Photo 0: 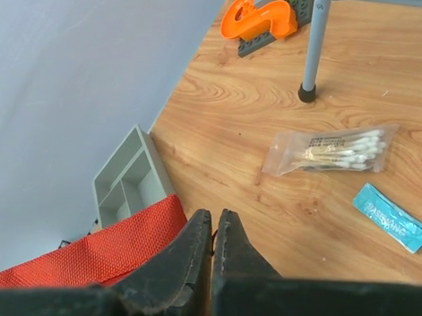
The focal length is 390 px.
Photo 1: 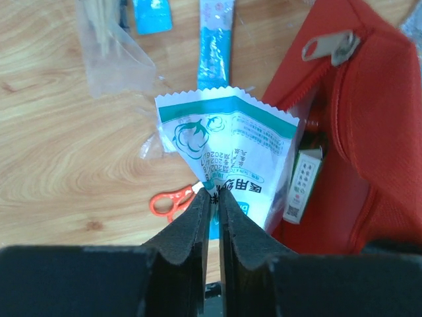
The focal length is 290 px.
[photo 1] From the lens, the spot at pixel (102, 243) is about 29 cm away.
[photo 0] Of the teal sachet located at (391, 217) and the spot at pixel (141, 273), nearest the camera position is the spot at pixel (141, 273).
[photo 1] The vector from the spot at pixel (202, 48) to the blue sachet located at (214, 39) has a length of 1 cm.
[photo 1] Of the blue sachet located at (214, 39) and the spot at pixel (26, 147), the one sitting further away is the spot at pixel (26, 147).
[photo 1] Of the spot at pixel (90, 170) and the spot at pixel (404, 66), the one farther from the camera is the spot at pixel (90, 170).
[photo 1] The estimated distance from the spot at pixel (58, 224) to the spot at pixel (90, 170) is 7 cm.
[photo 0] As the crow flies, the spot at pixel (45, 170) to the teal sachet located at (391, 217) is 61 cm.
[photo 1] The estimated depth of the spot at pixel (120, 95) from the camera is 23 cm.
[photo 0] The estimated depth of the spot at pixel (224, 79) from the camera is 61 cm.
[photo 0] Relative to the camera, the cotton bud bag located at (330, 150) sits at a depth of 37 cm.
